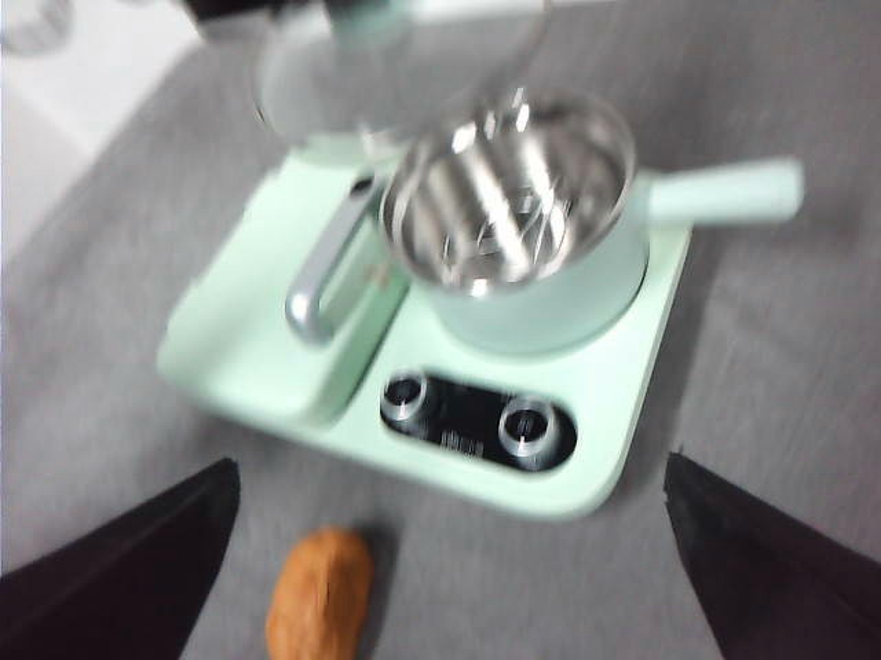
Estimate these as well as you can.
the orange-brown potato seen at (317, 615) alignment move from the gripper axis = left by 79mm, down by 216mm
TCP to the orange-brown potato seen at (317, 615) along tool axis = 174mm
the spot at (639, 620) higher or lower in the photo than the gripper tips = lower
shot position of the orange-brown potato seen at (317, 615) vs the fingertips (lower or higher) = lower
